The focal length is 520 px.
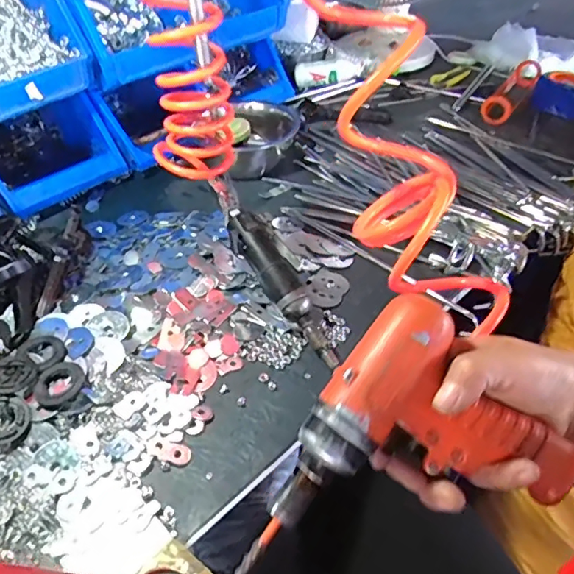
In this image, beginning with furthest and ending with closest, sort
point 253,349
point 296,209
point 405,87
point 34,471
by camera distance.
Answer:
point 405,87 > point 296,209 > point 253,349 > point 34,471

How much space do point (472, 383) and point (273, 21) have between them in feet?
3.043

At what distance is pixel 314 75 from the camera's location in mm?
1094

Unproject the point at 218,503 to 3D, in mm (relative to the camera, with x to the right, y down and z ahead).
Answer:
(-59, 187, 449)

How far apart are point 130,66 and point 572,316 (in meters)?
0.726

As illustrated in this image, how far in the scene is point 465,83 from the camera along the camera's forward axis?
111.2 cm

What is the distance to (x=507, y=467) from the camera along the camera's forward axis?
0.283 m

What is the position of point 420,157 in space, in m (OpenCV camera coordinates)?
(0.107, -0.104, 0.414)

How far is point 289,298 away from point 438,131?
1.829 ft

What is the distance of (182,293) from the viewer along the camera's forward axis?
0.616 metres

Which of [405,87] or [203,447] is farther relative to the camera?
[405,87]

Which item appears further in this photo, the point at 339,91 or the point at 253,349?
the point at 339,91

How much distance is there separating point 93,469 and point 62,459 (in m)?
0.031

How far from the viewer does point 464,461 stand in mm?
287

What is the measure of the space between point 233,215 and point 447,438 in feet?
1.276

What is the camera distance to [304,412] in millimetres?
516

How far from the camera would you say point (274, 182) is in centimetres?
85.2

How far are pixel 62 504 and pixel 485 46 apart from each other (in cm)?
126.7

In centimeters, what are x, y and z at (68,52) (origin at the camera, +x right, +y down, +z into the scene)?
(-32.6, -34.9, 75.4)

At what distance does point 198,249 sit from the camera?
26.68 inches

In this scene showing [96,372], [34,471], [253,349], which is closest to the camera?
[34,471]

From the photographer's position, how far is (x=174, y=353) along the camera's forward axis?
56.0 centimetres

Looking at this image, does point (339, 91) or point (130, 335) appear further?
point (339, 91)
